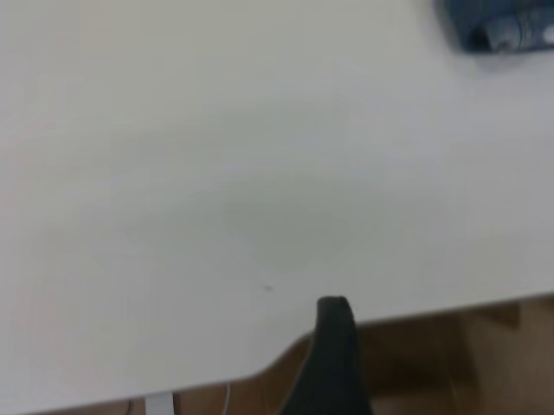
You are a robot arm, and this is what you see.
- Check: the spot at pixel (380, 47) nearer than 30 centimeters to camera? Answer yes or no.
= no
